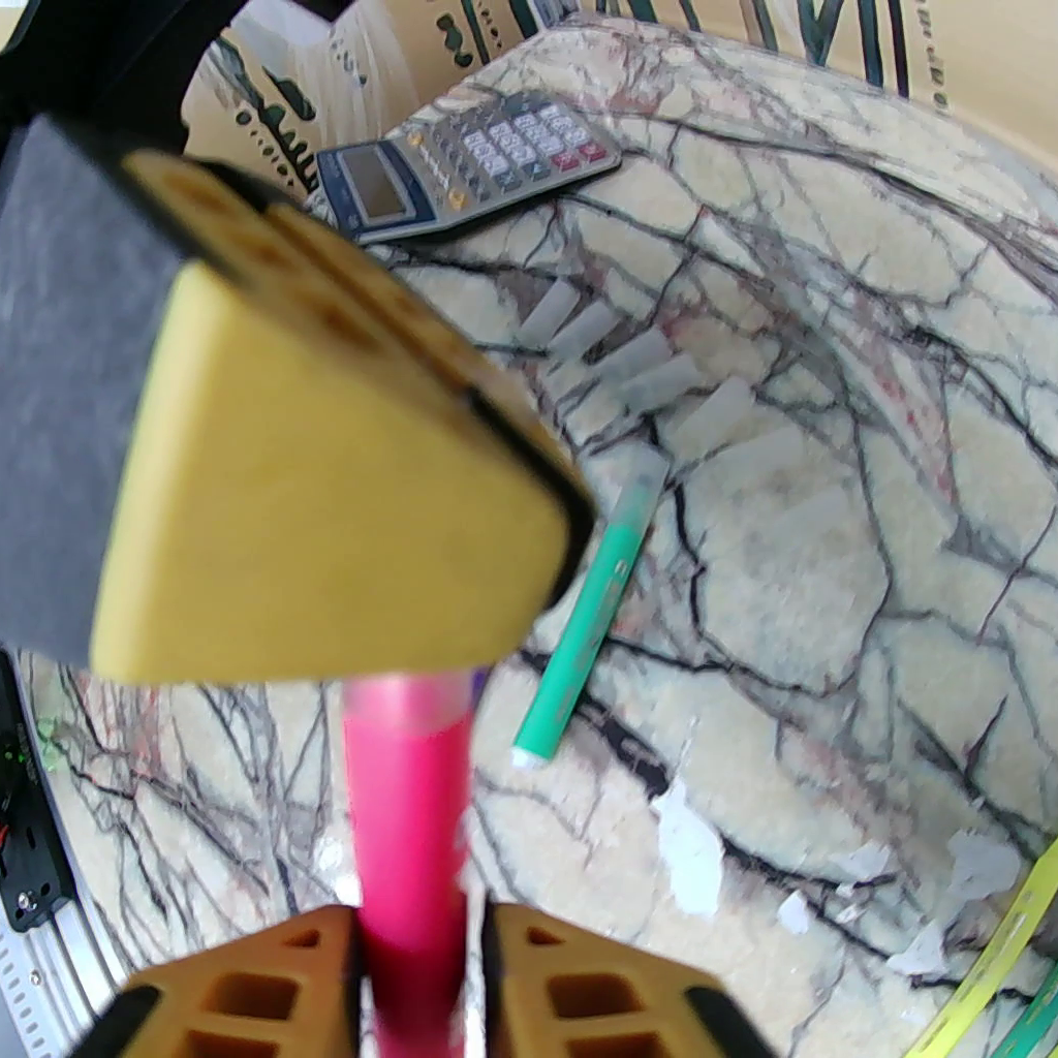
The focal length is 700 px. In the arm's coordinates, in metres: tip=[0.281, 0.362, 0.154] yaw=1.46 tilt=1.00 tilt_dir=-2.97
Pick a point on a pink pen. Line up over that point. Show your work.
Pink pen: at (407, 725)
Where the gripper would land: (443, 879)
Error right in the image: about 0.009 m, ignoring height (the point only appears left of the landing spot because of the viewpoint)
Error up in the image: about 0.017 m
Image right, in the arm's axes = (cos(yaw), sin(yaw)) = (cos(1.46), sin(1.46)) = (0.111, 0.994)
Image up, in the arm's axes = (-sin(yaw), cos(yaw)) = (-0.994, 0.111)
Move = error right * image right + error up * image up = 0.009 * (0.111, 0.994) + 0.017 * (-0.994, 0.111) = (-0.016, 0.011) m
Target = tip + move = (0.281, 0.362) + (-0.016, 0.011) = (0.265, 0.373) m
Distance to move = sqrt((-0.016)^2 + 0.011^2) = 0.019 m
Lined up before moving (within 0.02 m)? 0.019 < 0.02, so yes
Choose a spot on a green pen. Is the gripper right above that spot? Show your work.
Green pen: at (563, 681)
Where the gripper would land: (443, 879)
Error right in the image: about -0.012 m, ignoring height (the point only appears right of the landing spot because of the viewpoint)
Error up in the image: about 0.065 m
Image right, in the arm's axes = (cos(yaw), sin(yaw)) = (cos(1.46), sin(1.46)) = (0.111, 0.994)
Image up, in the arm's axes = (-sin(yaw), cos(yaw)) = (-0.994, 0.111)
Move = error right * image right + error up * image up = -0.012 * (0.111, 0.994) + 0.065 * (-0.994, 0.111) = (-0.066, -0.005) m
Target = tip + move = (0.281, 0.362) + (-0.066, -0.005) = (0.215, 0.357) m
Distance to move = sqrt((-0.066)^2 + (-0.005)^2) = 0.066 m
Lined up (within 0.02 m)? 0.066 >= 0.02, so no
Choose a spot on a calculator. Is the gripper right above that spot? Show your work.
Calculator: at (439, 174)
Where the gripper would land: (443, 879)
Error right in the image: about -0.053 m
Error up in the image: about 0.384 m
Image right, in the arm's axes = (cos(yaw), sin(yaw)) = (cos(1.46), sin(1.46)) = (0.111, 0.994)
Image up, in the arm's axes = (-sin(yaw), cos(yaw)) = (-0.994, 0.111)
Move = error right * image right + error up * image up = -0.053 * (0.111, 0.994) + 0.384 * (-0.994, 0.111) = (-0.388, -0.010) m
Target = tip + move = (0.281, 0.362) + (-0.388, -0.010) = (-0.107, 0.352) m
Distance to move = sqrt((-0.388)^2 + (-0.010)^2) = 0.388 m
Lined up (within 0.02 m)? 0.388 >= 0.02, so no
